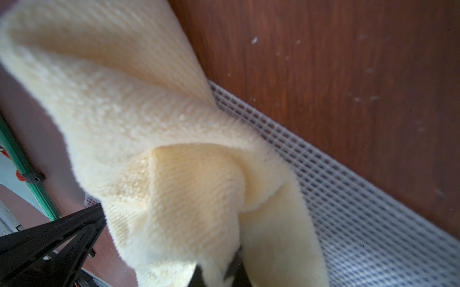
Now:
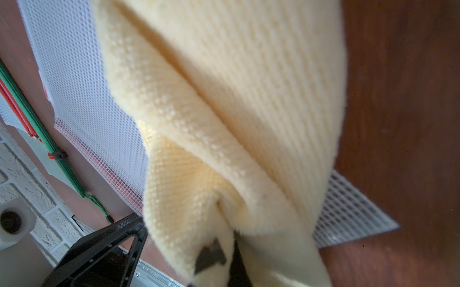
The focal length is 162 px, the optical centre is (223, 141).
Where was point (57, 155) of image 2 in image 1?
[32, 177]
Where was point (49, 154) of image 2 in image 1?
[19, 175]
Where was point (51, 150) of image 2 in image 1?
[23, 170]
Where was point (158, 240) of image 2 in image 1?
moved
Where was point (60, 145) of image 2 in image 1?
[40, 167]
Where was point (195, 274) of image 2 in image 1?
moved
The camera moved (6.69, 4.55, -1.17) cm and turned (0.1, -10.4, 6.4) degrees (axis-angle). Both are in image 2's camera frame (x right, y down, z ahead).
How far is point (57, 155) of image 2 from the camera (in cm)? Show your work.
Match in image 1: (32, 177)
Lens distortion: small
Without the rotation = (32, 177) rotated by (-0.1, 10.4, -6.4) degrees = (94, 188)
Parallax in x = 94 - 57 = 37 px
Pixels from centre = 94 - 223 = -129 px
Depth = (focal length * move right - pixels from centre * move ahead) / parallax = (162 * 6.69 - (-129) * (-1.17)) / 37 = (1083.78 - 150.93) / 37 = 932.85 / 37 = 25.2 cm
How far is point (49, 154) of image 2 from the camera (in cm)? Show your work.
Match in image 1: (19, 175)
Lens distortion: small
Without the rotation = (19, 175) rotated by (-0.1, 10.4, -6.4) degrees = (85, 187)
Parallax in x = 85 - 49 = 36 px
Pixels from centre = 85 - 223 = -138 px
Depth = (focal length * move right - pixels from centre * move ahead) / parallax = (162 * 6.69 - (-138) * (-1.17)) / 36 = (1083.78 - 161.46) / 36 = 922.32 / 36 = 25.6 cm
